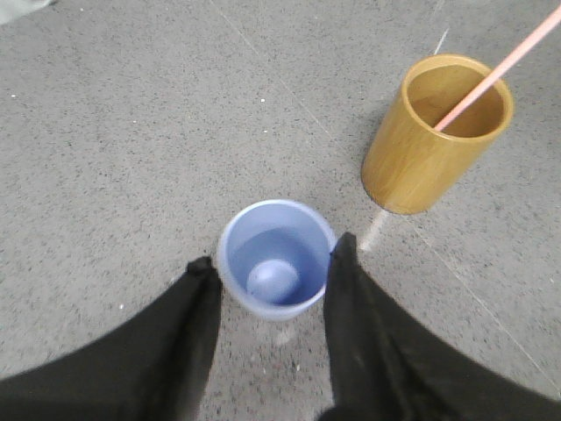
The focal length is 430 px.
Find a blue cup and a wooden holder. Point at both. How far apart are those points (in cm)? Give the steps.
Blue cup: at (275, 246), depth ~ 35.7 cm
Wooden holder: at (414, 161), depth ~ 33.7 cm
Offset in the image plane ~ 12.8 cm
Depth offset = 35.7 - 33.7 = 2.0 cm
Distance = sqrt(offset in the image plane**2 + depth offset**2) = sqrt(12.8**2 + 2.0**2) = 13.0 cm
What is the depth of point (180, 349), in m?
0.078
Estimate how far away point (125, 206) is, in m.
0.408
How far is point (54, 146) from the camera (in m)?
0.431
